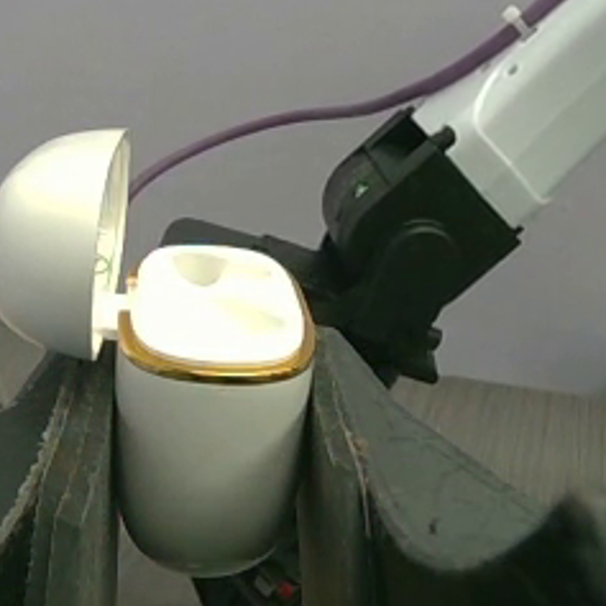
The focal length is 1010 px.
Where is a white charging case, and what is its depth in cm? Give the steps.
Pixel: (210, 326)
Endpoints: (53, 142), (283, 525)
Size in the image = sqrt((283 - 53)^2 + (525 - 142)^2) = 447 px
Actual size ≈ 5.2 cm
Distance from the camera = focal length * actual size / size in the image = 1010 * 5.2 / 447 = 11.7 cm
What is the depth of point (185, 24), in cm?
84.8
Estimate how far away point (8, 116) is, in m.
0.94
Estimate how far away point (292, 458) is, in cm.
11.5
